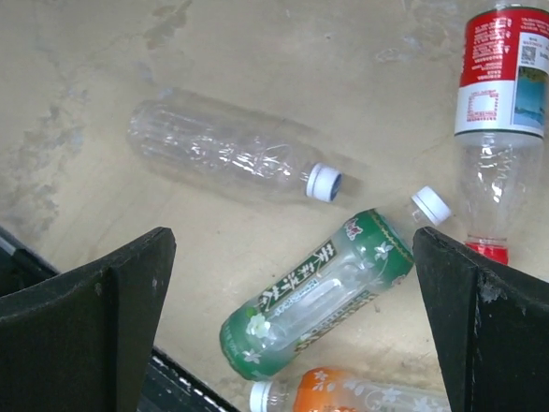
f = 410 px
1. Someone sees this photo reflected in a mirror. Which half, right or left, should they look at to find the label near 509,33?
left
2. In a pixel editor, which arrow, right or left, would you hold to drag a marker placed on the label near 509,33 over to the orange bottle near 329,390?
left
